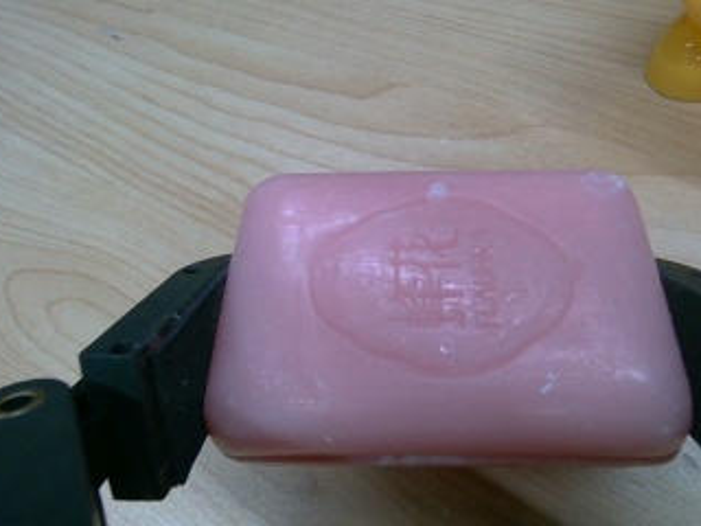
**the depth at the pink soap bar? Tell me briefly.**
The pink soap bar sits 7.3 centimeters from the camera.

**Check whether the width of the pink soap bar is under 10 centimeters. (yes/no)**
Yes

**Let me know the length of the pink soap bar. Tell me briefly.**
The longest side of the pink soap bar is approximately 7.2 centimeters.

